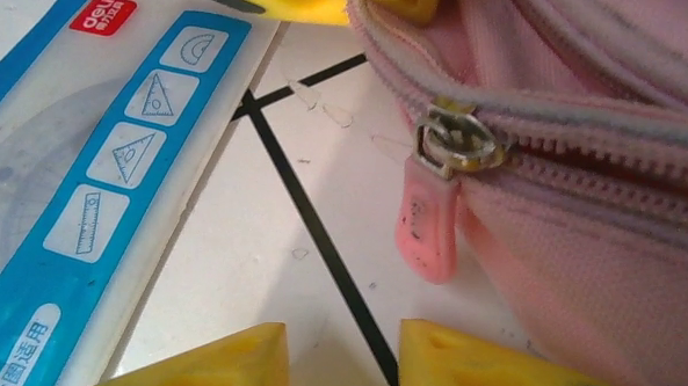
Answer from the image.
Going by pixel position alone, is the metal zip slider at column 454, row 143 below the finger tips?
no
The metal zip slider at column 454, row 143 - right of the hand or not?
yes
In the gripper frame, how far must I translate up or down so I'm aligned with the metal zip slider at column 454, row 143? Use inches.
1.7in up
